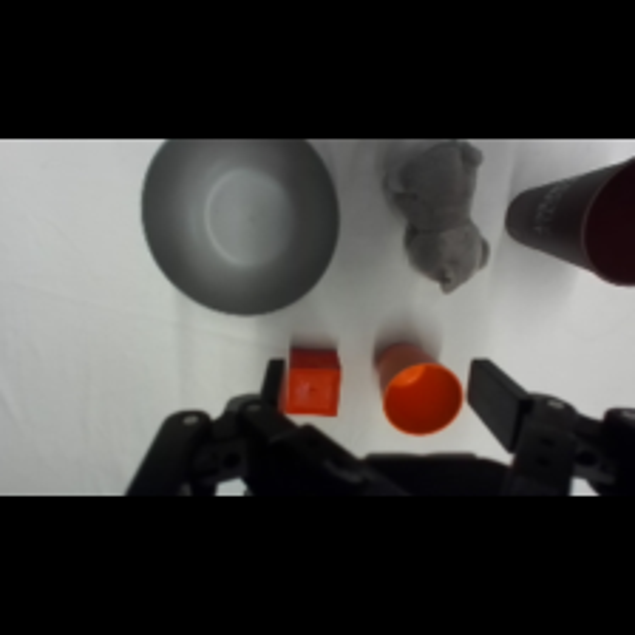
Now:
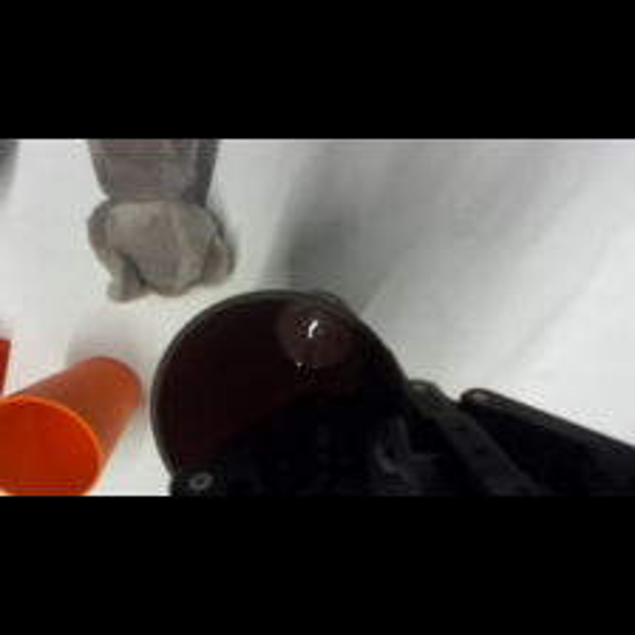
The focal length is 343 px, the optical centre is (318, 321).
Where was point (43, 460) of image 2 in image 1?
[399, 410]
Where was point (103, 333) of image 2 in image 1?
[392, 326]
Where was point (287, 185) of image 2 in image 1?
[501, 190]
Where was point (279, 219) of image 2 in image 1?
[498, 214]
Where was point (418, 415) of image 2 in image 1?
on the gripper
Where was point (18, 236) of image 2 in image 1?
[337, 279]
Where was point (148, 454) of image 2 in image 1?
hidden
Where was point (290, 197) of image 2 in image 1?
[504, 197]
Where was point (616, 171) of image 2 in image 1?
out of view
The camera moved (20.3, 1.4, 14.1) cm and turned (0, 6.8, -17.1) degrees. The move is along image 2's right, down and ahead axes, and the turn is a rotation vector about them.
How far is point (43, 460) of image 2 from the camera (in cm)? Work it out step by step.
Match in image 1: (399, 410)
Lens distortion: small
Without the rotation = (399, 410) rotated by (0, -6.8, 17.1) degrees = (329, 422)
Disparity in x = 329 − 43 = 286 px
Pixels from centre = 329 − 318 = 11 px
Depth = (focal length × move right − pixels from centre × move ahead) ÷ disparity = (343 × 20.3 − 11 × 14.1) ÷ 286 = (6962.9 − 155.1) ÷ 286 = 6807.8 ÷ 286 = 23.8 cm
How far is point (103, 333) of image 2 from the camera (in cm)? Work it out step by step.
Match in image 1: (392, 326)
Lens distortion: small
Without the rotation = (392, 326) rotated by (0, -6.8, 17.1) degrees = (346, 341)
Disparity in x = 346 − 103 = 243 px
Pixels from centre = 346 − 318 = 28 px
Depth = (focal length × move right − pixels from centre × move ahead) ÷ disparity = (343 × 20.3 − 28 × 14.1) ÷ 243 = (6962.9 − 394.8) ÷ 243 = 6568.1 ÷ 243 = 27.0 cm
